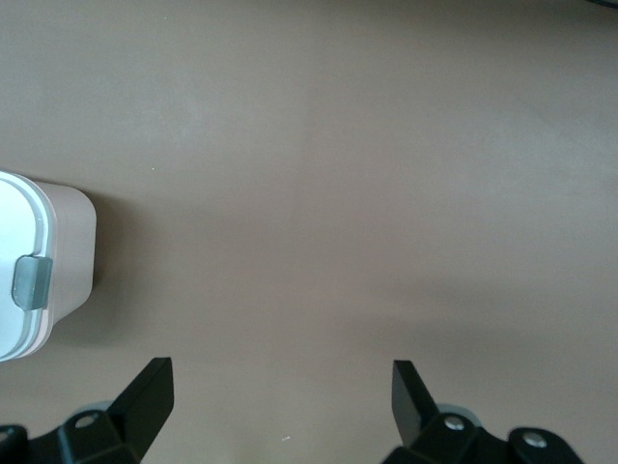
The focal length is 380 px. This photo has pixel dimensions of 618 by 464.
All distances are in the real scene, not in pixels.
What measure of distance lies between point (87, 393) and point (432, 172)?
2.225ft

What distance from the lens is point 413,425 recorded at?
0.123m

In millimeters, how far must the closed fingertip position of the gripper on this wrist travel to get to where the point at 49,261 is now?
421

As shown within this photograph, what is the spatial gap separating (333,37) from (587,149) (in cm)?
41.8

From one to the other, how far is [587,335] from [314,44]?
630mm

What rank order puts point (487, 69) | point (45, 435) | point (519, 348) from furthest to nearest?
1. point (519, 348)
2. point (487, 69)
3. point (45, 435)

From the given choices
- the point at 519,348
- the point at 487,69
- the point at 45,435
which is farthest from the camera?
the point at 519,348

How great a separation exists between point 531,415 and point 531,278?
0.774 ft

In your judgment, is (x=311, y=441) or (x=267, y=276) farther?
(x=311, y=441)

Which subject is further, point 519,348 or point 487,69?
point 519,348

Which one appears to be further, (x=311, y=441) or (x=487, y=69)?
(x=311, y=441)

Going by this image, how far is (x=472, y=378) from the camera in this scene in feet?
2.017

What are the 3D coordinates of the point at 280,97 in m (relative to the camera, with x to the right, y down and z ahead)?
(-0.046, -0.204, 0.557)

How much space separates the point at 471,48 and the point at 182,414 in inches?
29.23

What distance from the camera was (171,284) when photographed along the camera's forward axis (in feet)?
1.975

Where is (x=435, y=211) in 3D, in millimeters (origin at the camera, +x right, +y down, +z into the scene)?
(191, -34, 578)

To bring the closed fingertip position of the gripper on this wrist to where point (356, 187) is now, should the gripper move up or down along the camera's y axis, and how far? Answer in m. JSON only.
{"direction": "up", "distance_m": 0.131}

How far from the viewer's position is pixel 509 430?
2.044ft

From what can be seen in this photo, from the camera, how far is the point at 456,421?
4.16 inches

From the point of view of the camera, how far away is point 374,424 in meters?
0.630

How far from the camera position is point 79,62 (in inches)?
21.85

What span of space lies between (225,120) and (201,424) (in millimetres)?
507

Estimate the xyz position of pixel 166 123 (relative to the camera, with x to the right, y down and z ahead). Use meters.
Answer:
(-0.220, -0.168, 0.566)

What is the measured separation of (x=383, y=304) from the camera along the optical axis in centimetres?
60.0

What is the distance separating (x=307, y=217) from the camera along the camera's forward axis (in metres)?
0.582

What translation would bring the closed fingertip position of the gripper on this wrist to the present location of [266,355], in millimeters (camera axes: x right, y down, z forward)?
(-63, 141, 452)

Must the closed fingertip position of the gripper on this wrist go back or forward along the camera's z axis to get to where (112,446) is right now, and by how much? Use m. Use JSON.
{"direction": "back", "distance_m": 0.067}
